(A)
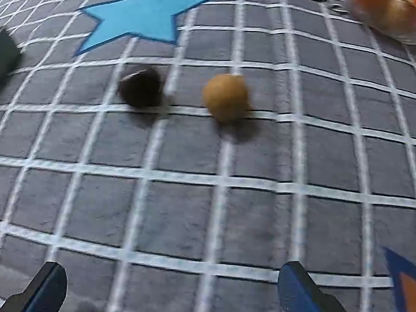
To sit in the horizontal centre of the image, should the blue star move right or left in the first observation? Right
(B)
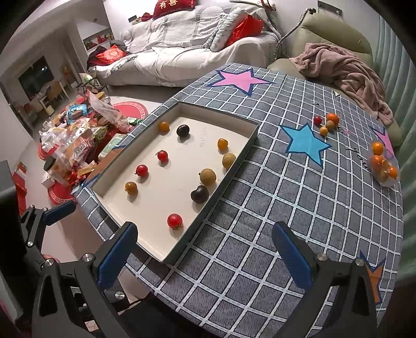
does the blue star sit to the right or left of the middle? Right
